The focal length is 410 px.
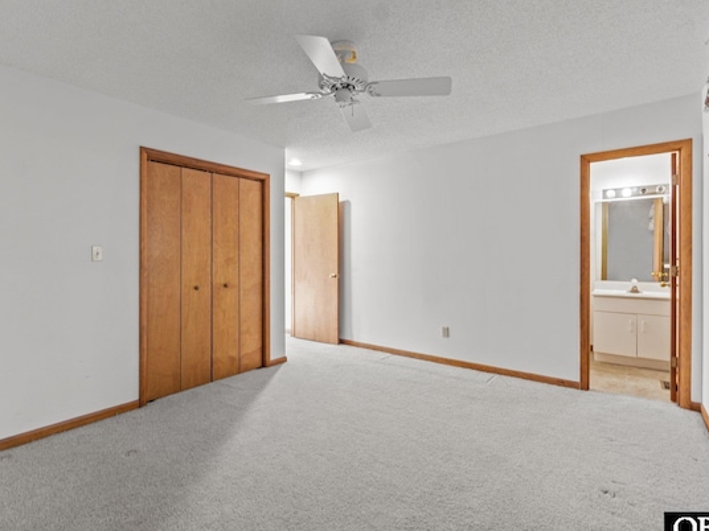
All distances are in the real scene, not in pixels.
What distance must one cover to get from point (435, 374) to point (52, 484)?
3118 millimetres

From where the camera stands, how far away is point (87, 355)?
2888mm

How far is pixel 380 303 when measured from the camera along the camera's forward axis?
5073mm

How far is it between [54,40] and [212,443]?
98.2 inches

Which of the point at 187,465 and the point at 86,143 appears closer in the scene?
the point at 187,465

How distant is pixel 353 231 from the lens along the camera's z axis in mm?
5302

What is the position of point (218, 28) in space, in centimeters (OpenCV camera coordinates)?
(-70, -122, 208)

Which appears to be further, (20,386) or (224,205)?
(224,205)

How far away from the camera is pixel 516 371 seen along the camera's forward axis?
404 centimetres

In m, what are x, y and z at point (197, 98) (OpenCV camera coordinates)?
(-1.18, -1.26, 3.03)

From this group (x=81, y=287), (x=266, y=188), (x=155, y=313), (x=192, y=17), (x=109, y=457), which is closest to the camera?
(x=192, y=17)

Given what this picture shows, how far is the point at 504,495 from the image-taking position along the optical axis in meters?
2.06

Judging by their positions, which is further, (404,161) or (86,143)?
(404,161)

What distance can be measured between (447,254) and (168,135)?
296 cm

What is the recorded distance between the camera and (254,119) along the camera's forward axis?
3.53m

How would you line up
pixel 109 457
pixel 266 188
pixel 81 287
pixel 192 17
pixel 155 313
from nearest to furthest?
pixel 192 17
pixel 109 457
pixel 81 287
pixel 155 313
pixel 266 188

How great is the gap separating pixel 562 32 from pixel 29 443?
3.94 metres

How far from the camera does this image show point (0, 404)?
96.9 inches

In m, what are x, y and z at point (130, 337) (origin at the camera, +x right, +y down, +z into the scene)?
(-1.75, 0.56, 3.15)

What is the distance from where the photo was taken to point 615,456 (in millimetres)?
2470

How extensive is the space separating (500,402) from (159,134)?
352 centimetres

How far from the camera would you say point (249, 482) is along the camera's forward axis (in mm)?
2133

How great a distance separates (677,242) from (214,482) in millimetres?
3658
